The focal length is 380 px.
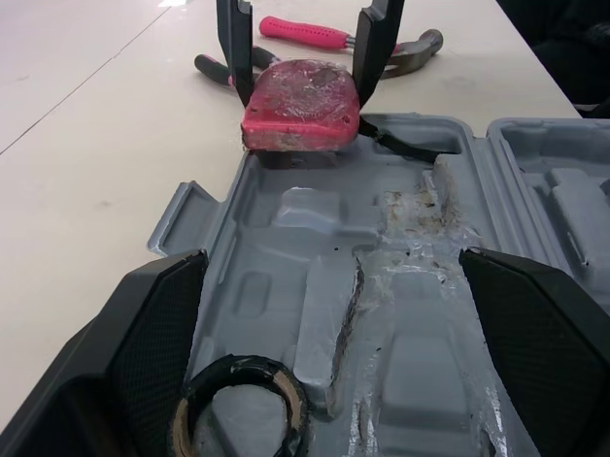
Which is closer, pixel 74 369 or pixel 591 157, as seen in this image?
pixel 74 369

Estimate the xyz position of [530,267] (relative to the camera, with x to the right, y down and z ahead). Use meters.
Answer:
(0.046, 0.008, 0.076)

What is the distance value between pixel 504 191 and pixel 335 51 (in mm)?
245

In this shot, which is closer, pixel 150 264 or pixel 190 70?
pixel 150 264

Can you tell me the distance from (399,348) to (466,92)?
0.750 ft

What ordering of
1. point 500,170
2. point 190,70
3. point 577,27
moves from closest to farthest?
point 500,170
point 190,70
point 577,27

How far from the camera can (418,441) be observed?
0.389ft

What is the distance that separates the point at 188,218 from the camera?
16.2 cm

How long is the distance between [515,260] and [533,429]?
0.03 metres

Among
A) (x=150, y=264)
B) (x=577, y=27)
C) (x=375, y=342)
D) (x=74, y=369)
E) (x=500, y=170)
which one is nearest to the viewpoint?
(x=74, y=369)

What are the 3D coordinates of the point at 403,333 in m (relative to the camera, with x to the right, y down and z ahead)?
(0.037, 0.040, 0.144)

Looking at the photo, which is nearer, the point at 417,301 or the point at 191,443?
the point at 191,443

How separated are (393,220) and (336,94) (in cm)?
7.7

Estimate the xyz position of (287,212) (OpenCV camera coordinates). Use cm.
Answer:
(-0.9, -0.7, 17.8)

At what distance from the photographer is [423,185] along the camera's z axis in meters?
0.20

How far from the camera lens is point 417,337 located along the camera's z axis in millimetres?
141

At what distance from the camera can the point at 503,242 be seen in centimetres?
14.9

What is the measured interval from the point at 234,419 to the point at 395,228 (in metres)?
0.10

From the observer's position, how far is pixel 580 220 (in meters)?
0.15

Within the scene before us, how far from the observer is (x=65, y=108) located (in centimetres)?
32.2

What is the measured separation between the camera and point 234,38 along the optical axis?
185 millimetres

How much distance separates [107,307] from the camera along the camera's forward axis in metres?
0.07
